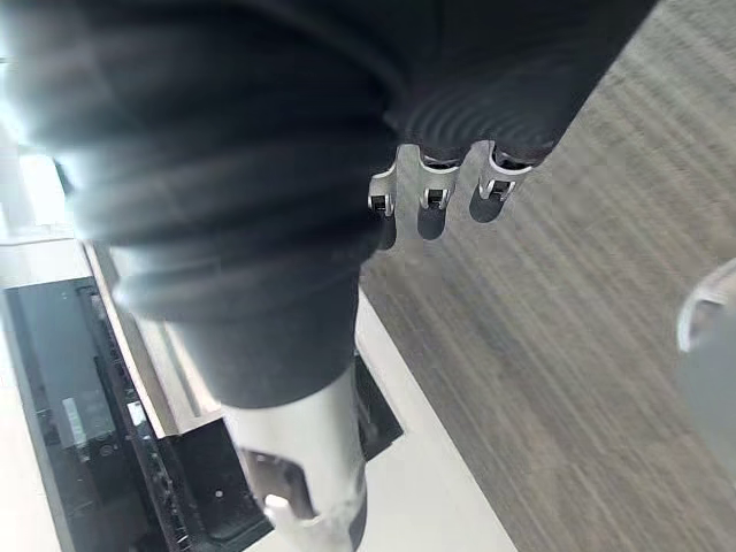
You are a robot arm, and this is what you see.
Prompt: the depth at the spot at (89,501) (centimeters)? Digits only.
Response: 51.4

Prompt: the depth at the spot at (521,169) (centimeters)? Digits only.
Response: 13.9

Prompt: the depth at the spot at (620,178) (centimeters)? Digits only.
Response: 49.5

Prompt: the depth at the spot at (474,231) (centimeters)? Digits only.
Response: 68.5

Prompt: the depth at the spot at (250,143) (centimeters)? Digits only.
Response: 4.8

